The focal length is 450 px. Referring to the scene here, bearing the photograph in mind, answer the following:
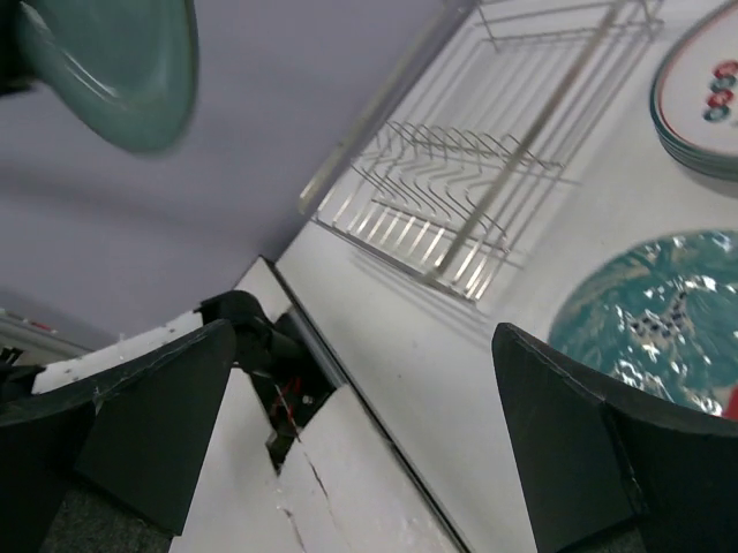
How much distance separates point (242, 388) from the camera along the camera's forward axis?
0.706m

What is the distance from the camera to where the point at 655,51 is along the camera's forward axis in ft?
1.590

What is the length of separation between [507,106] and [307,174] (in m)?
0.387

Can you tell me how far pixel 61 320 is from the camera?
757mm

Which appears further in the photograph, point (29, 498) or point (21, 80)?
point (21, 80)

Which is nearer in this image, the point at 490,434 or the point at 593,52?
the point at 490,434

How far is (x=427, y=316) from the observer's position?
0.524 metres

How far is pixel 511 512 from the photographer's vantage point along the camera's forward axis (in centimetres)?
36.2

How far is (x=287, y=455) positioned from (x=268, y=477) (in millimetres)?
41

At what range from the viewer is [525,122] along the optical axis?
56.7 centimetres

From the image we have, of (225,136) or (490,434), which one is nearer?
(490,434)

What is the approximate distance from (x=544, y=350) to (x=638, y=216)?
0.362 metres

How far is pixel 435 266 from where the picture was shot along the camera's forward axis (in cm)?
54.3

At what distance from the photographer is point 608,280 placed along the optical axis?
36.7 centimetres

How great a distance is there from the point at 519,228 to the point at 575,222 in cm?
6.2

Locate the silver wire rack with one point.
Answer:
[496,173]

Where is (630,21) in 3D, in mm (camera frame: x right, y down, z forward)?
(297, -299, 530)

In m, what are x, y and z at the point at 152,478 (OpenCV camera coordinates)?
(-0.049, 0.045, 0.098)
